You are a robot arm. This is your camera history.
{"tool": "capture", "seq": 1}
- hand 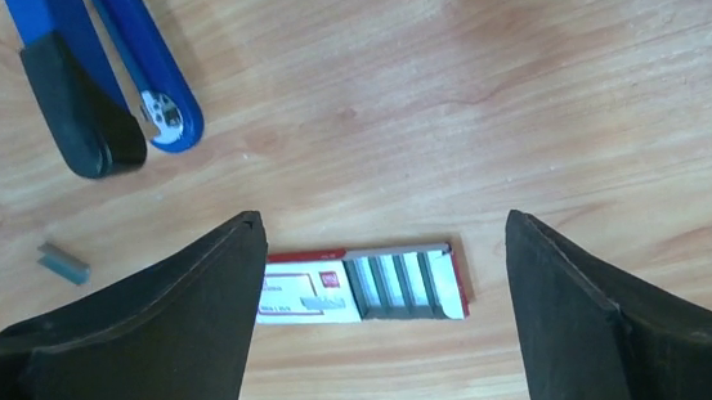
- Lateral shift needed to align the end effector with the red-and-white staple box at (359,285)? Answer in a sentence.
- The side-to-side move that centers the gripper on the red-and-white staple box at (359,285) is 7 mm left.
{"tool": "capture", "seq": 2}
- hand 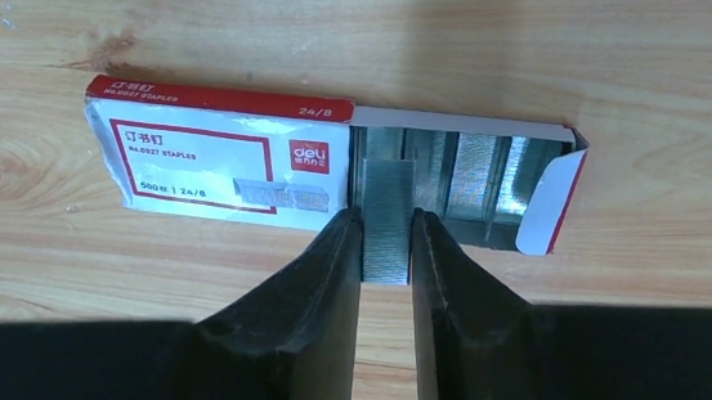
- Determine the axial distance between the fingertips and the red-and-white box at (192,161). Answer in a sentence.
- The forward distance from the fingertips along the gripper's pointing direction to the red-and-white box at (192,161) is 11 mm.
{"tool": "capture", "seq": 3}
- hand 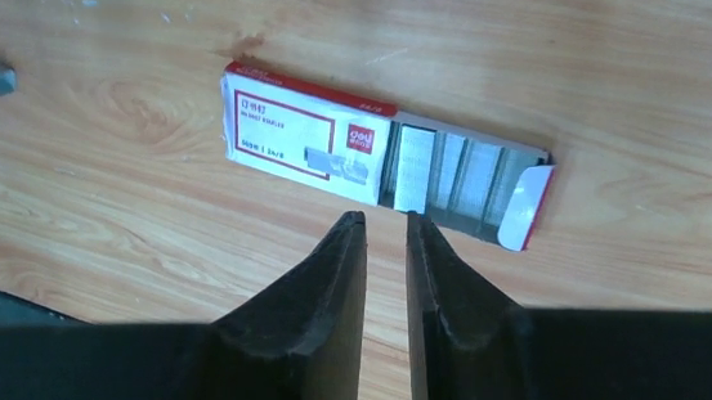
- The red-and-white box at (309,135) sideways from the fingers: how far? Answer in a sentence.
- The left-right offset of the red-and-white box at (309,135) with respect to the end effector is 22 mm left.
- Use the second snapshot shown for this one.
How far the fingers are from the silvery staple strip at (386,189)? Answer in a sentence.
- The silvery staple strip at (386,189) is located 16 mm from the end effector's fingertips.
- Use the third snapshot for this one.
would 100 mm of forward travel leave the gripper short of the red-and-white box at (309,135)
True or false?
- false
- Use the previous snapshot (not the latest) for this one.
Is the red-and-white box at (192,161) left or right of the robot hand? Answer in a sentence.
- Measured against the claw, the red-and-white box at (192,161) lies left.
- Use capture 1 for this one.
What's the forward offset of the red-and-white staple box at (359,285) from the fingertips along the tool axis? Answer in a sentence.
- Only counting the approach direction, the red-and-white staple box at (359,285) is forward of the fingertip plane by 50 mm.
